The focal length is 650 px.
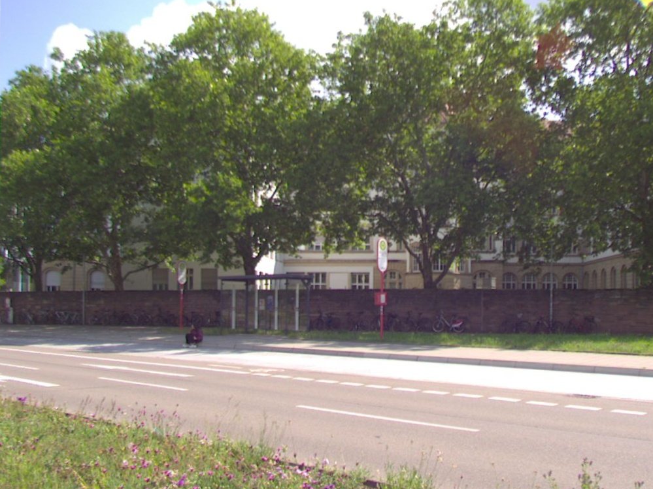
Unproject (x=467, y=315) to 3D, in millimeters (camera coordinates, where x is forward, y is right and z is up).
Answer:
(33574, 7403, -3610)

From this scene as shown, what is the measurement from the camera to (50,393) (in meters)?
11.0

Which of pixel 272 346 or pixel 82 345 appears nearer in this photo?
pixel 272 346

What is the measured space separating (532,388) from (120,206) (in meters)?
27.1

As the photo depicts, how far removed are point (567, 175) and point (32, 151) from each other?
29435mm

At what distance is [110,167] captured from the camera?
34.5m

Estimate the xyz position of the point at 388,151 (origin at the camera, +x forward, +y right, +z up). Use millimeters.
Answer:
(31644, 3060, 4325)

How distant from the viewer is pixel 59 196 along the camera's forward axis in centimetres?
3565

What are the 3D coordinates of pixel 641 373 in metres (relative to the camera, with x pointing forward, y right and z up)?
(13.47, 6.81, -2.70)

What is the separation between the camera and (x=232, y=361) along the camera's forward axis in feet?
64.8

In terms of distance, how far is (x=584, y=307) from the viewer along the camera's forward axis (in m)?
31.9

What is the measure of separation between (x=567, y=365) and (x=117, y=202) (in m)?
31.2

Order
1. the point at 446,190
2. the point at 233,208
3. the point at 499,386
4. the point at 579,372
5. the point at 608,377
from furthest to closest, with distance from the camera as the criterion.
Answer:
1. the point at 233,208
2. the point at 446,190
3. the point at 579,372
4. the point at 608,377
5. the point at 499,386

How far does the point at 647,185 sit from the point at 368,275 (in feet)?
126

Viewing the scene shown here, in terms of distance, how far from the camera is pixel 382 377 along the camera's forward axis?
14571mm

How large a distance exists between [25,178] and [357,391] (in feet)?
96.0

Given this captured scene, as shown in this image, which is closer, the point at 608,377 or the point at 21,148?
the point at 608,377

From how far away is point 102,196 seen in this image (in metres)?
34.3

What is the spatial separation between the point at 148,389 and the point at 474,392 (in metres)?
5.94

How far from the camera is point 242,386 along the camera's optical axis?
12.5m

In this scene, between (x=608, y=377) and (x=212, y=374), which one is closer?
(x=608, y=377)

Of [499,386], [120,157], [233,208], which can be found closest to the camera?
[499,386]

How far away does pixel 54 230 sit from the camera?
4313 cm
